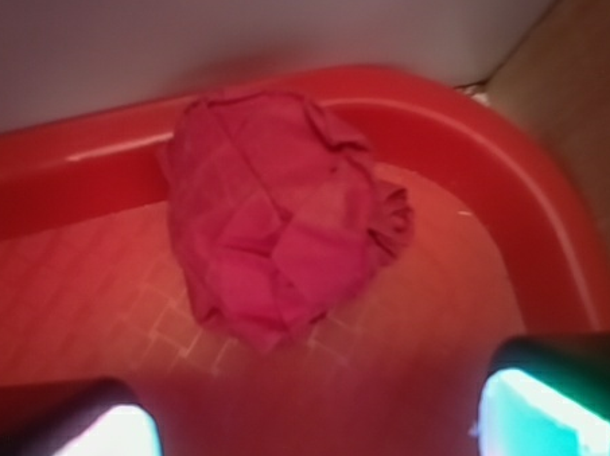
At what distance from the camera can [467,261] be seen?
0.11 metres

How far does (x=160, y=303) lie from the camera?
0.334ft

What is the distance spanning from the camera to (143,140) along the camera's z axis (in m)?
0.10

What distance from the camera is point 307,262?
0.224 feet

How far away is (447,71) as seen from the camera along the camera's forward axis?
0.12 metres

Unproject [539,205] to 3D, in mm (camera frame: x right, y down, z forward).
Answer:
(53, -5, 98)

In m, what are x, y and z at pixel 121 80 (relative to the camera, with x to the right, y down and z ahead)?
(-0.037, -0.030, 0.090)

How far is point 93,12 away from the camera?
7.3 cm

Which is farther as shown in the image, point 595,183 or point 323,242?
point 595,183

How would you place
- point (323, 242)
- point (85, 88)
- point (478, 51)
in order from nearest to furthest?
point (323, 242), point (85, 88), point (478, 51)

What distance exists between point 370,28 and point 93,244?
0.08m

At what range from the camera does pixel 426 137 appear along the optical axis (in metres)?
0.11

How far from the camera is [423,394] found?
100 mm

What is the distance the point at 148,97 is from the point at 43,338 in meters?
0.06

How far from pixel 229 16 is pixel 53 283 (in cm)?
7.0

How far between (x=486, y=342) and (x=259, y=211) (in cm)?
6.9

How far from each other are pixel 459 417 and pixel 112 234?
9.2 centimetres

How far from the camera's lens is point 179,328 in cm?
10.1

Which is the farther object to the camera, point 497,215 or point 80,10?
point 497,215

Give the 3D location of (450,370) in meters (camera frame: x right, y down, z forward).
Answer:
(0.034, 0.034, 0.102)

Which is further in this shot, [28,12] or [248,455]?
[248,455]

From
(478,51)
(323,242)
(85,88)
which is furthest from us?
(478,51)

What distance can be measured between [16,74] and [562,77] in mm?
113
